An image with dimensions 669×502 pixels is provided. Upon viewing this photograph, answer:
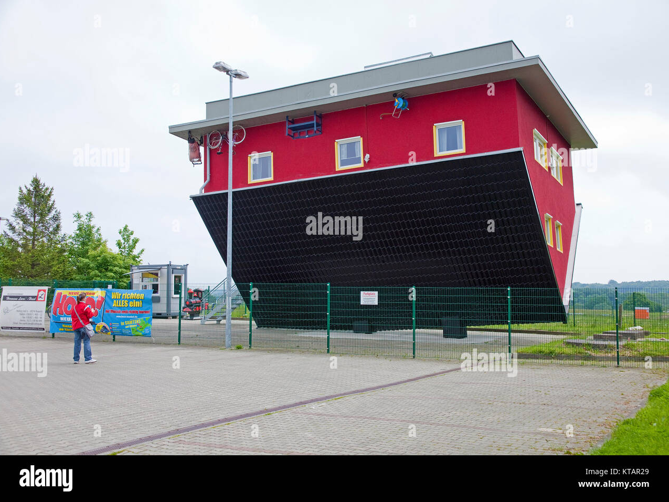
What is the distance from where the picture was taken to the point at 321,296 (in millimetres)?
19734

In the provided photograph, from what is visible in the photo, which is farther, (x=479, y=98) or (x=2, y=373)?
(x=479, y=98)

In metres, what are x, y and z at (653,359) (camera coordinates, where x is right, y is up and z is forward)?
(8.33, -2.83, 14.12)

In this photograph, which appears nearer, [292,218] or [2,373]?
[2,373]

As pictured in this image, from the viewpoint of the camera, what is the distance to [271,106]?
22280 millimetres

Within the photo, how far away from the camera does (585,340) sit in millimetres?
16207

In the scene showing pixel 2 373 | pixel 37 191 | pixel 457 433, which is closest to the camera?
pixel 457 433

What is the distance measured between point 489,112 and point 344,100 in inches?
203

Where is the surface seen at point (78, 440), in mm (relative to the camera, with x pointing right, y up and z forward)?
(-3028, -2248, 6405)

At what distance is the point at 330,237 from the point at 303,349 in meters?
5.37

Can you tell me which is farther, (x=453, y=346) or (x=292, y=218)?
(x=292, y=218)

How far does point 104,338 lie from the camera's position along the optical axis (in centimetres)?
2009

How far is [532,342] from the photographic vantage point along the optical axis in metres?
16.3

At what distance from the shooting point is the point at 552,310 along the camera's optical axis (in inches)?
631

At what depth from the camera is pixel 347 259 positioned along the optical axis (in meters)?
21.4

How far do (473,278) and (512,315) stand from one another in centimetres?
386

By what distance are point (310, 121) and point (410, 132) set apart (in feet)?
13.9

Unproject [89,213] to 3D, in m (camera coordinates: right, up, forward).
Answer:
(-25.86, 3.96, 57.05)

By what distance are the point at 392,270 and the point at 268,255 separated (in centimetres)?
548

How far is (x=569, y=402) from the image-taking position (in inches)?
354

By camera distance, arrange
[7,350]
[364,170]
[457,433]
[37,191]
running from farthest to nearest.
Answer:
[37,191] > [364,170] > [7,350] > [457,433]

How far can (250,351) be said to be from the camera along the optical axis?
56.0 ft

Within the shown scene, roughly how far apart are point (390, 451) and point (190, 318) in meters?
22.9
